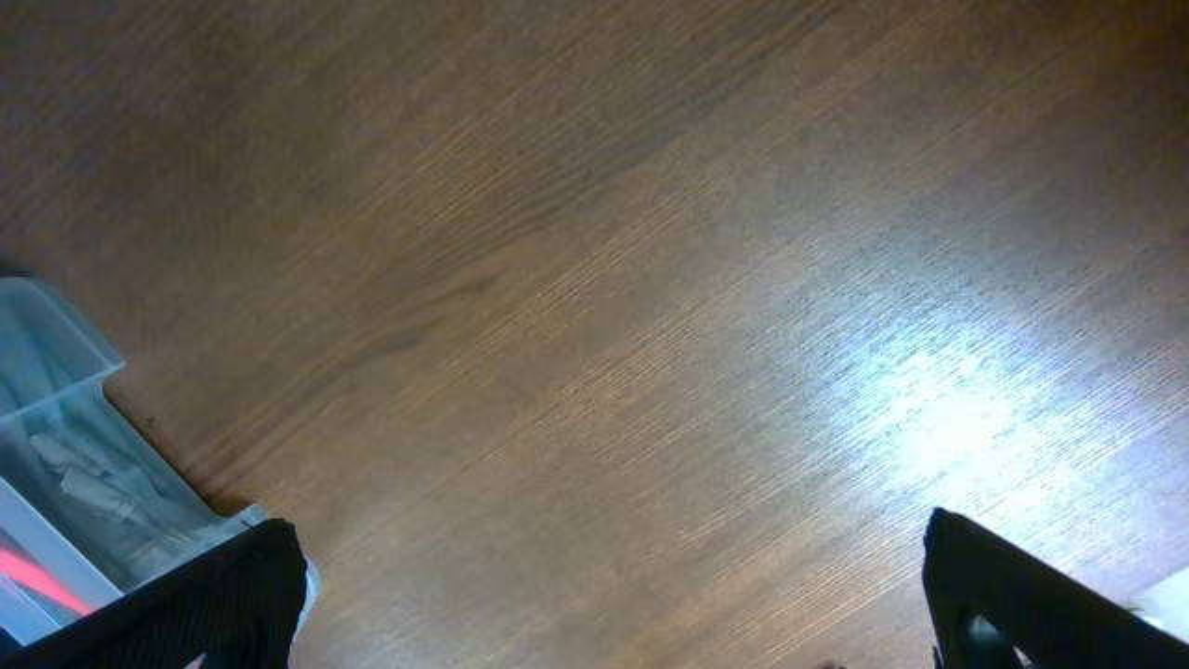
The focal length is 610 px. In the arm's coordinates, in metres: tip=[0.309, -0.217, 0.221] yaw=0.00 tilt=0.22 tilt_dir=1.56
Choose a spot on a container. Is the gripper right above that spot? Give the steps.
Container: pixel (54, 428)
Spot straight below the gripper: (589, 307)
Error right in the image ≈ -0.291 m
Error up in the image ≈ -0.067 m
Image right, in the arm's axes = (cos(yaw), sin(yaw)) = (cos(0.00), sin(0.00)) = (1.000, 0.000)
Image up, in the arm's axes = (-sin(yaw), cos(yaw)) = (0.000, 1.000)
Move = error right * image right + error up * image up = -0.291 * (1.000, 0.000) + (-0.067) * (0.000, 1.000) = (-0.291, -0.067) m
New position = tip + move = (0.309, -0.217) + (-0.291, -0.067) = (0.018, -0.284) m
Length of the move = sqrt((-0.291)^2 + (-0.067)^2) = 0.299 m
Lined up (within 0.02 m)? 0.299 >= 0.02, so no
